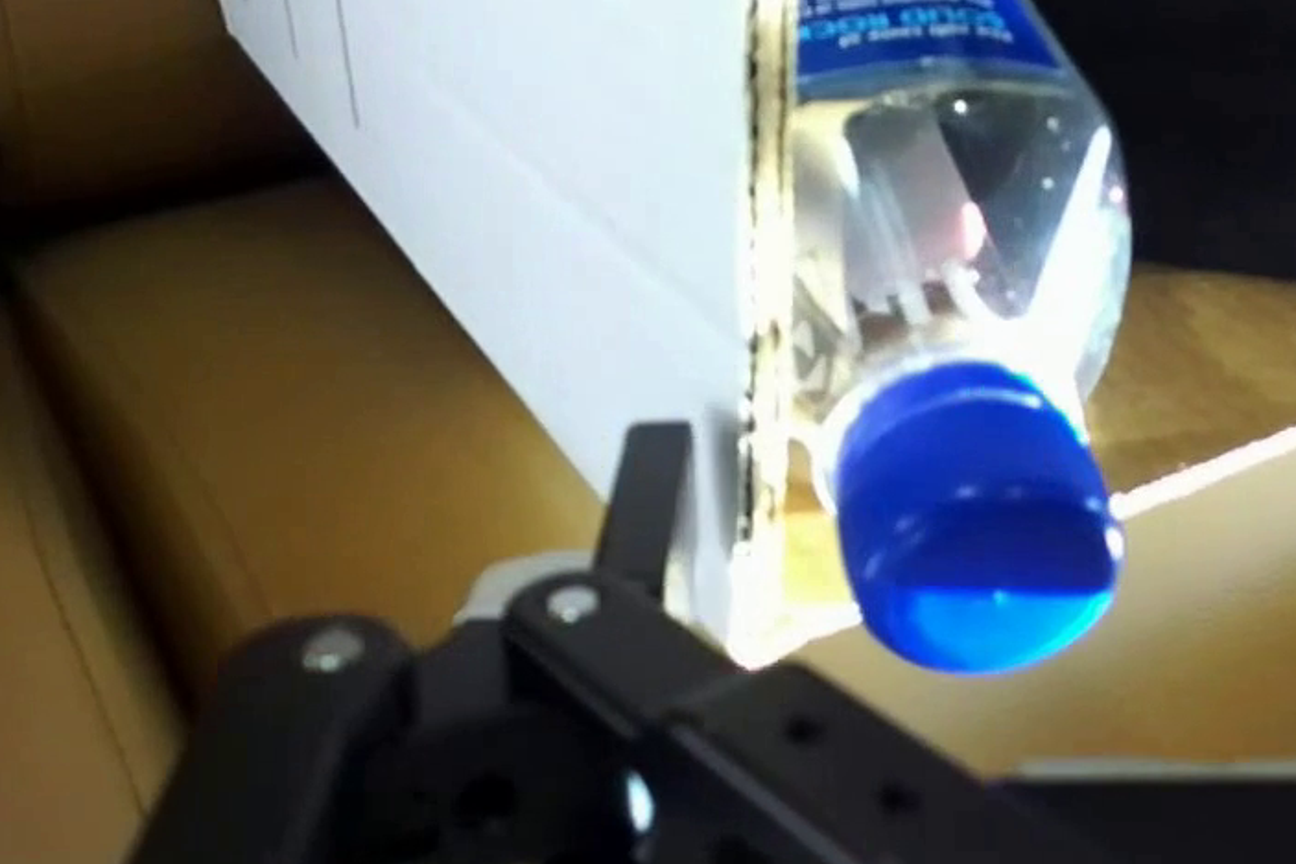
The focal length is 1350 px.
> How far back from the lens is the blue cap at (983,544)?
5.6in
> Width of the blue cap at (983,544) please.
1.1in
> How much distance lies between the blue cap at (983,544) and the bottle at (959,175), point to point?
2.2in
> Say the depth of the bottle at (959,175).
7.0in
